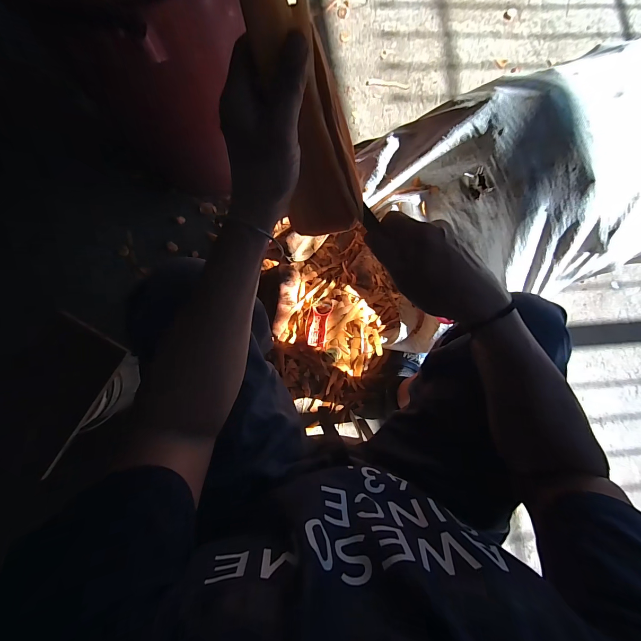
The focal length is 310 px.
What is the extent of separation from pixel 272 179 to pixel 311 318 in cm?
57.8

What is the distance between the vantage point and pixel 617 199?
0.640 metres

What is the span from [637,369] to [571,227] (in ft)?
2.094

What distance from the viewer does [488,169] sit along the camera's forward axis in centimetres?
70.7

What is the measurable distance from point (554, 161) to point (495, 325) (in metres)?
0.606

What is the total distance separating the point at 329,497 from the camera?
0.297 metres

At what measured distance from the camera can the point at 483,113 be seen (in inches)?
27.29

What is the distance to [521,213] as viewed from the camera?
69.8 centimetres

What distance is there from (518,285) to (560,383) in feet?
1.602

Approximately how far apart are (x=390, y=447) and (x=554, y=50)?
54.80 inches

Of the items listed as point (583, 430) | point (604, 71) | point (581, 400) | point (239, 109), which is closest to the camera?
point (239, 109)

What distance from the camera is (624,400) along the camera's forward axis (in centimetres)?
96.2

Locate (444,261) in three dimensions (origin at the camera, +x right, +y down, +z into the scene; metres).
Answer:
(0.111, -0.053, 0.278)

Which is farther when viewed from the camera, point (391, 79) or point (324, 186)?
point (391, 79)

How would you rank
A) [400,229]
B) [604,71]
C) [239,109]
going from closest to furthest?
[239,109] → [400,229] → [604,71]

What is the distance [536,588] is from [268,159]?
367 millimetres

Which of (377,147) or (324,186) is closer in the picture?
(324,186)

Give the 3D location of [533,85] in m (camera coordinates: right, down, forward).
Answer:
(0.448, -0.492, 0.661)

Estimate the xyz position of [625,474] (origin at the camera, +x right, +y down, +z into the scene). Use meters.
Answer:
(0.925, 0.468, 0.936)

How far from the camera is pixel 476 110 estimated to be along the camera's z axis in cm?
70.1

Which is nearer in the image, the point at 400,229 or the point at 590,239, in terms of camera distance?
the point at 400,229

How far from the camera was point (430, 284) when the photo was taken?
0.958ft

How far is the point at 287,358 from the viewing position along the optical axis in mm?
861
